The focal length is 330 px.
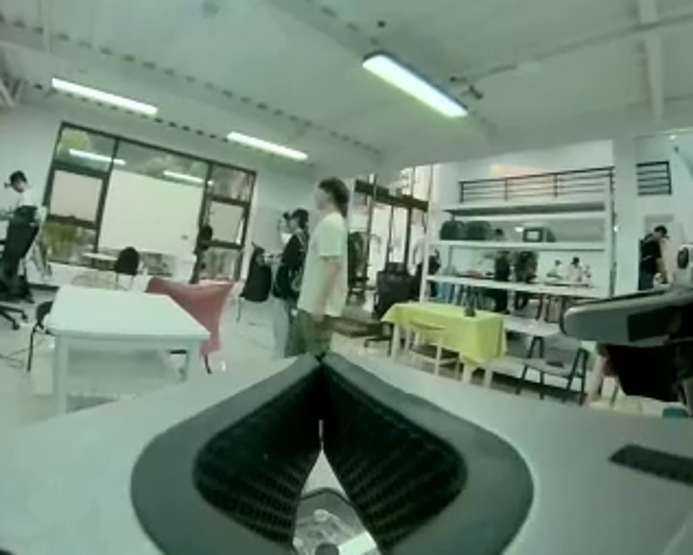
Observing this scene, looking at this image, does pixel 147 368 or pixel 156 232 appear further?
pixel 156 232

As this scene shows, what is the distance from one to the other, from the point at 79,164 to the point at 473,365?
206.38 inches

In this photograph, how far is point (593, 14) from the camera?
1.53 meters

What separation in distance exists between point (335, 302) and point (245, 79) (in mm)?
2534

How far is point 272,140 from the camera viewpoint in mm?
4242

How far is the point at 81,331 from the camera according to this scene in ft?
3.15

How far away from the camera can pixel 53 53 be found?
197.9 centimetres

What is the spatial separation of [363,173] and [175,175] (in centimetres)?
298.0

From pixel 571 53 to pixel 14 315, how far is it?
5.67m

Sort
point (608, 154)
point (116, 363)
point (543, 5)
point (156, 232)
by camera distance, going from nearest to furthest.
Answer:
1. point (116, 363)
2. point (543, 5)
3. point (156, 232)
4. point (608, 154)

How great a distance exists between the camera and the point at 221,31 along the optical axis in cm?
210.8

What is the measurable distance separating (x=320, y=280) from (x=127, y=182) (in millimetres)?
3763

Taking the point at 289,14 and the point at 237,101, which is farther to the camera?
the point at 237,101

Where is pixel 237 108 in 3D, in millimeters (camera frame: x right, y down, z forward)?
(-1296, -1985, 3416)

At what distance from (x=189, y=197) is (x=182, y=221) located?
0.39 metres

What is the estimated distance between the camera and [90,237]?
4.00m

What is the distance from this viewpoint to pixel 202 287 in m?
2.22

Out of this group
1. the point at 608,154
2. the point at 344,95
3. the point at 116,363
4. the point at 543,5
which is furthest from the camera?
the point at 608,154

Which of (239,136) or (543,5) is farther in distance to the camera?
(239,136)

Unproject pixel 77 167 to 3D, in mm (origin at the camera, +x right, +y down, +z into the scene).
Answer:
(-3741, -1356, 3533)

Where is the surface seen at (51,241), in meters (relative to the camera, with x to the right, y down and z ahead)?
(-4.224, -0.288, 3.710)

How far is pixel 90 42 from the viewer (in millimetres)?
2101

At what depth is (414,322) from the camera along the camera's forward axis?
2959mm
